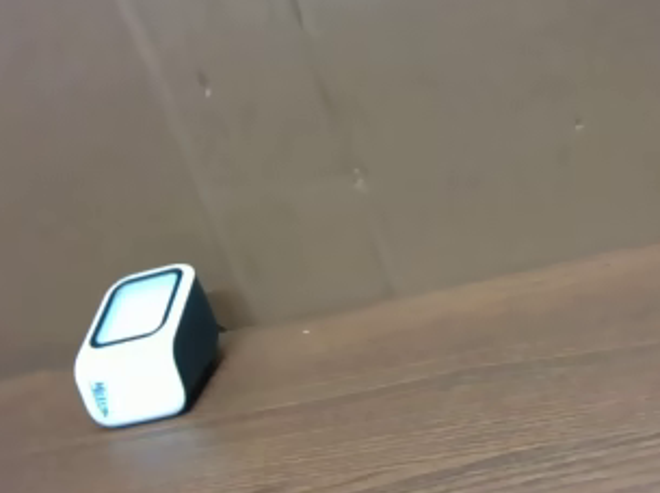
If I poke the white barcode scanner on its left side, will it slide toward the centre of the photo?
yes
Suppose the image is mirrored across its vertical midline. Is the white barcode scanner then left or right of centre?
right
